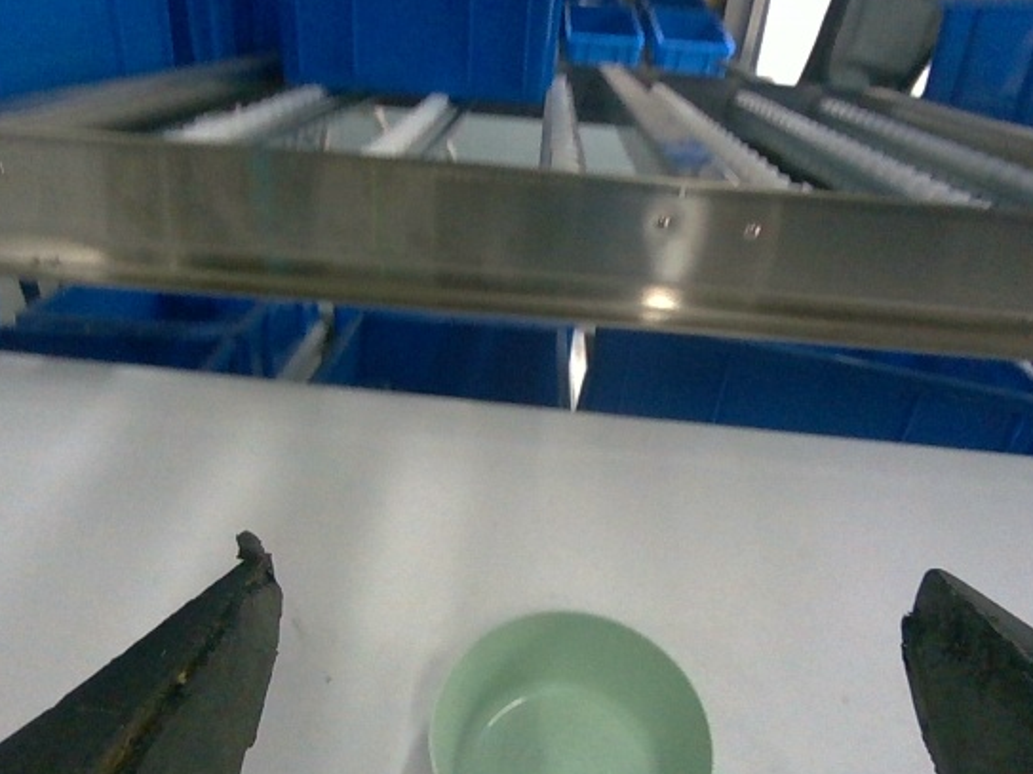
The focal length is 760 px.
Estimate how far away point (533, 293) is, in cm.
50.6
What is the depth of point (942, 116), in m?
1.043
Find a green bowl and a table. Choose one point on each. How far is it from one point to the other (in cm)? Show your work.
Green bowl: pixel (571, 736), depth ≈ 36.2 cm
Table: pixel (132, 474), depth ≈ 48.3 cm
Offset across the image ≈ 29.8 cm
Depth offset = 48.3 - 36.2 = 12.1 cm
Distance = sqrt(offset across the image^2 + depth offset^2) = sqrt(29.8^2 + 12.1^2) = 32.2 cm
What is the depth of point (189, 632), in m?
0.080
